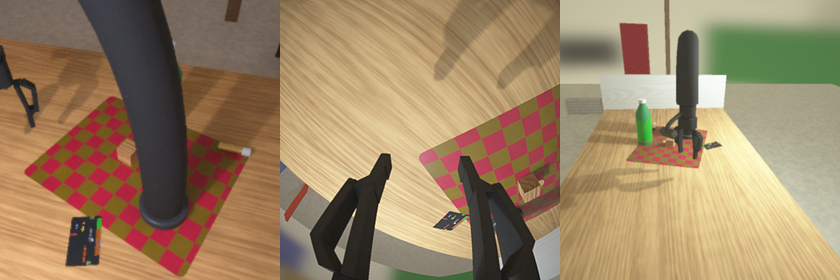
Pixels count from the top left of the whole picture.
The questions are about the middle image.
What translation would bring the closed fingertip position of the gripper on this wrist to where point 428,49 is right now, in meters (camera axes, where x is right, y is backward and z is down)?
(0.005, -0.015, -0.124)

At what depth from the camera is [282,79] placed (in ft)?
0.56

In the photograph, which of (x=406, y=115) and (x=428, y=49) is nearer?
(x=428, y=49)

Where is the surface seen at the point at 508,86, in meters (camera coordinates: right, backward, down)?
(0.112, -0.158, -0.069)

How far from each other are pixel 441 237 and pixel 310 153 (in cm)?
39.6

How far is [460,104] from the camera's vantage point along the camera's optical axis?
0.18 m

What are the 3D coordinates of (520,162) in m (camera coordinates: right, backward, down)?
(0.173, -0.214, 0.039)

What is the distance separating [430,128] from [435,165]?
0.206ft

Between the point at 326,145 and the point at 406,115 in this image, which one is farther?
the point at 326,145

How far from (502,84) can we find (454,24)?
0.306 ft

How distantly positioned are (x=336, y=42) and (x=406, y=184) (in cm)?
24.9

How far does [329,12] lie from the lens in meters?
0.12

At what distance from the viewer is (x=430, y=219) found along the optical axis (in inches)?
12.14

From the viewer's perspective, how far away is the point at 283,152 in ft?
0.83

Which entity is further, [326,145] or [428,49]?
[326,145]

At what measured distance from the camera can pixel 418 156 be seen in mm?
222

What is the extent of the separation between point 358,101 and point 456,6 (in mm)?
174

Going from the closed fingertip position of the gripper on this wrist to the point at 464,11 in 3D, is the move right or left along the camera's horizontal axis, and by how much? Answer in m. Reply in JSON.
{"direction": "right", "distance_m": 0.045}

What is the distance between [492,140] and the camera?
0.20 m

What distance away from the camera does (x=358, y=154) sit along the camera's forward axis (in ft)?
0.76

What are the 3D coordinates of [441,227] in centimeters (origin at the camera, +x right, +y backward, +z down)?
(5.2, -32.5, 21.7)

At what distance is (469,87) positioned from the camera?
6.54 inches

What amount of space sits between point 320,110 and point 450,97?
0.646 ft

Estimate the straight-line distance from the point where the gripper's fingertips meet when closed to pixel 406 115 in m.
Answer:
0.08
